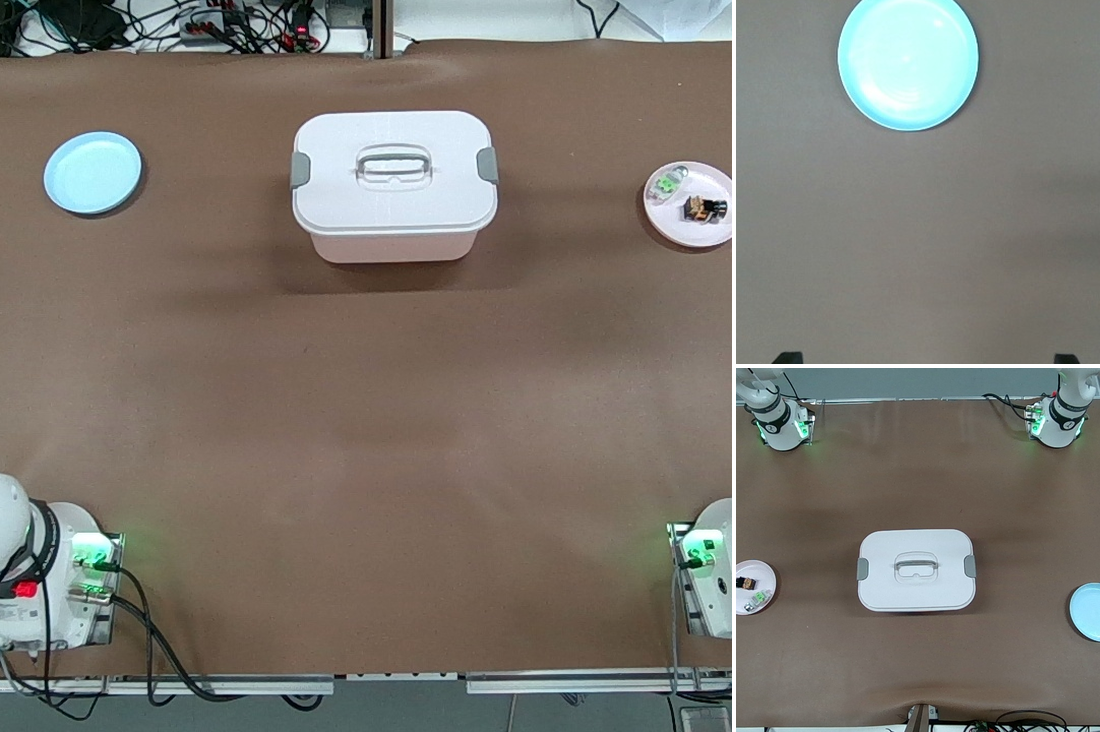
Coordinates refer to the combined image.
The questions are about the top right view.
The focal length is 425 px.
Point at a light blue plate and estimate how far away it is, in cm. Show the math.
Pixel: (908, 56)
Edge pixels: (844, 88), (971, 25)
Apparent size = √((971 - 844)² + (88 - 25)²) = 142 px
Actual size ≈ 18.6 cm
Depth = focal length · actual size / apparent size = 425 · 18.6 / 142 = 55.7 cm
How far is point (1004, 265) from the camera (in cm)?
62.2
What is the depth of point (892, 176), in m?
0.602
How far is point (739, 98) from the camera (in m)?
0.588
